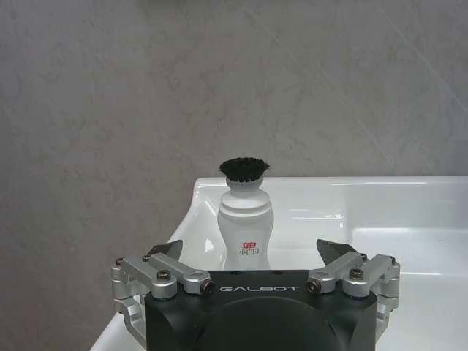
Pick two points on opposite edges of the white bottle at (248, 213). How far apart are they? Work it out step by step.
Actual span: about 4.0 cm
Edges: (218, 213), (273, 213)
Apparent span = 273 - 218 = 55 px
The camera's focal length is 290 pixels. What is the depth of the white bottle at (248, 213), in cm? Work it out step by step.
Distance = focal length * actual span / apparent span = 290 * 4.0 / 55 = 21.1 cm
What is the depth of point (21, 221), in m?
0.539
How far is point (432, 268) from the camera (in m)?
0.321
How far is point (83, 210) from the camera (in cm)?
50.7
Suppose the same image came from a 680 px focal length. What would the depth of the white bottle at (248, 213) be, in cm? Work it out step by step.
Distance = focal length * actual span / apparent span = 680 * 4.0 / 55 = 49.5 cm
